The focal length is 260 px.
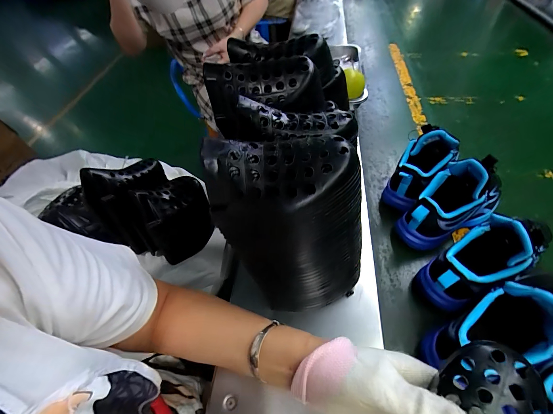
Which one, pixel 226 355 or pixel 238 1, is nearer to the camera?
pixel 226 355

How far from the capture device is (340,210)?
0.25 m

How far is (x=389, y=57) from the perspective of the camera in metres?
0.99

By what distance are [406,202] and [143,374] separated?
470 mm

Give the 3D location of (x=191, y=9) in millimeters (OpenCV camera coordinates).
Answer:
(-283, -665, 900)

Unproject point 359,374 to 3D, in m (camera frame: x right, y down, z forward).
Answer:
(0.064, 0.128, 0.191)

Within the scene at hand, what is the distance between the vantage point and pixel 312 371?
213mm

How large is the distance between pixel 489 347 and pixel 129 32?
1185 millimetres

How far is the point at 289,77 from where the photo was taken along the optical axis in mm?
349

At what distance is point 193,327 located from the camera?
0.28 meters

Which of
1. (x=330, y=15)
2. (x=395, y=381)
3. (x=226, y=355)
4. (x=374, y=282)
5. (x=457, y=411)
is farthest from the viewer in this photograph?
(x=330, y=15)

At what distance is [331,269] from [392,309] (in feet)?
0.58

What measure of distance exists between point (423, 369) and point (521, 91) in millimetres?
936

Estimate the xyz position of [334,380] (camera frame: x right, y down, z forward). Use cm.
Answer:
(4.7, 13.8, 20.0)

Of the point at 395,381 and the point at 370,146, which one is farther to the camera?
the point at 370,146

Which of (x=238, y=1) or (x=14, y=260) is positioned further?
(x=238, y=1)

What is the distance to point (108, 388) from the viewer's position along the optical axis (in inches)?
6.62

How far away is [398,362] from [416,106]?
0.75 metres

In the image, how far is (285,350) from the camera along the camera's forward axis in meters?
0.23

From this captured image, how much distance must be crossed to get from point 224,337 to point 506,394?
0.762 ft

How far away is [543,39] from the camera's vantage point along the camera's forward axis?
3.703 feet

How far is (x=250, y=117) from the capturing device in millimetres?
283

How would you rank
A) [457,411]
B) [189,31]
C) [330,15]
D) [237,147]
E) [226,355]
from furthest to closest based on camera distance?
[330,15]
[189,31]
[226,355]
[237,147]
[457,411]
